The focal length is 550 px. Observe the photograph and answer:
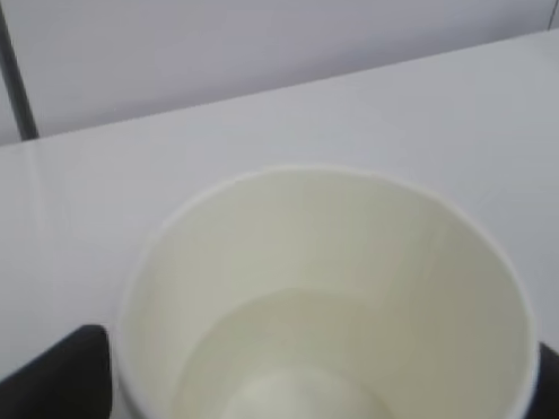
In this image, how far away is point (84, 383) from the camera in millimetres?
106

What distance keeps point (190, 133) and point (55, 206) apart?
81mm

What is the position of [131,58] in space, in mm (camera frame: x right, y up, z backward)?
(-79, 81, -301)

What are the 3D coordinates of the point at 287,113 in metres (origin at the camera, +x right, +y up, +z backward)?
(0.005, 0.055, -0.318)

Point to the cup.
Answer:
(322, 326)

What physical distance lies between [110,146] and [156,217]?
0.064m

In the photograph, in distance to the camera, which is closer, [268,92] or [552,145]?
[552,145]

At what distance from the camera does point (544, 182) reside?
0.272m

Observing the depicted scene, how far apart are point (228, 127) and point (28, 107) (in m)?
0.101

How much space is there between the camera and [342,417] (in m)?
0.171

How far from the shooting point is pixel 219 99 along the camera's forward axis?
0.344 metres

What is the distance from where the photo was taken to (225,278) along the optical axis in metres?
0.136

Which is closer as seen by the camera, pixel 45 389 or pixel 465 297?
pixel 45 389

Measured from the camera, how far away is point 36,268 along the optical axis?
0.218 meters

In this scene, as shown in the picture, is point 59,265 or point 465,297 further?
point 59,265

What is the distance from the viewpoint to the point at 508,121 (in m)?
0.319

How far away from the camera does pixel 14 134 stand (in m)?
0.295

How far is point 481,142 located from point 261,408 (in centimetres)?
19.7
